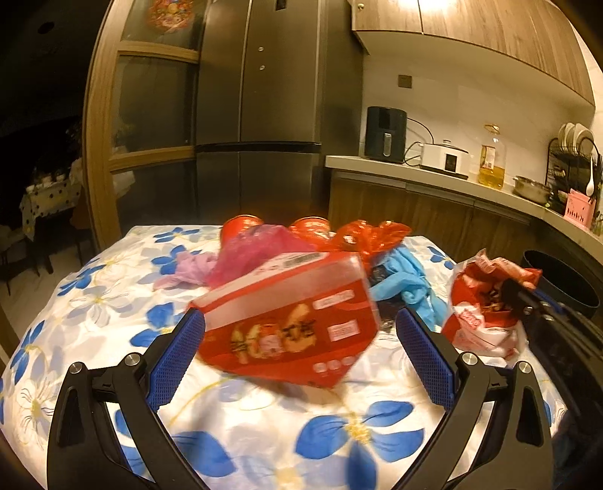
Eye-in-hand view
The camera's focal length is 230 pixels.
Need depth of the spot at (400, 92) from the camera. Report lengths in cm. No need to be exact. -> Approximately 108 cm
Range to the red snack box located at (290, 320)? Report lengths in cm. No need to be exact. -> Approximately 15 cm
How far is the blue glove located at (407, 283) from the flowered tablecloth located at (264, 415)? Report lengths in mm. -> Approximately 191 mm
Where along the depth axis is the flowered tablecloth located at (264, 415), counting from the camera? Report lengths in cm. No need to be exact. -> Approximately 14 cm
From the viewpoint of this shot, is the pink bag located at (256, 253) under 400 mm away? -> Yes
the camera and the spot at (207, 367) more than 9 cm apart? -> Yes
